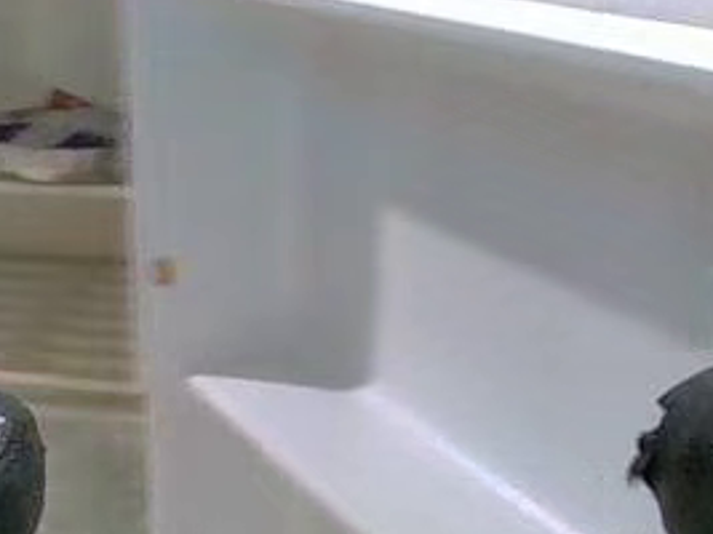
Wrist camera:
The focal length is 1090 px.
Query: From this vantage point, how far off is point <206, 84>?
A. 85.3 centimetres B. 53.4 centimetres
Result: B. 53.4 centimetres
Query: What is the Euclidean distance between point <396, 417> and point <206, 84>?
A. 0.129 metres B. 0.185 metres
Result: B. 0.185 metres
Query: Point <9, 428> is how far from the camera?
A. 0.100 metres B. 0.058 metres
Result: A. 0.100 metres
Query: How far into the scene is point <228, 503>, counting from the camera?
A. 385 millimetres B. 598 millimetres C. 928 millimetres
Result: B. 598 millimetres
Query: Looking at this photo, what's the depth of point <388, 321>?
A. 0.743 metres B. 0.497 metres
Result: B. 0.497 metres
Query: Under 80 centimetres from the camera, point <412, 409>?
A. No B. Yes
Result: B. Yes
